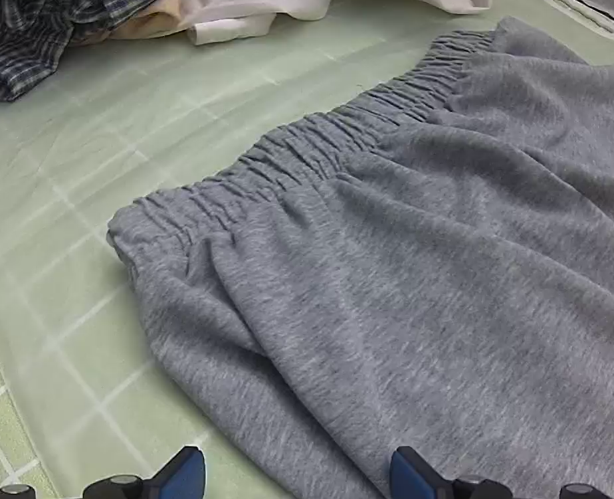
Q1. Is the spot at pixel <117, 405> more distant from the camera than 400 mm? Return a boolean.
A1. false

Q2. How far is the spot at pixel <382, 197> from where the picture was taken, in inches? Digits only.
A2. 8.4

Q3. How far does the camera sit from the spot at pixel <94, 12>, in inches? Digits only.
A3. 11.8

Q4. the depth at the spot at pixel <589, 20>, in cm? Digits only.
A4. 40.4

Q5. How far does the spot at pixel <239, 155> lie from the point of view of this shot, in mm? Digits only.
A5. 261

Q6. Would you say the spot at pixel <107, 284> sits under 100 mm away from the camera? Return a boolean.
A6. false

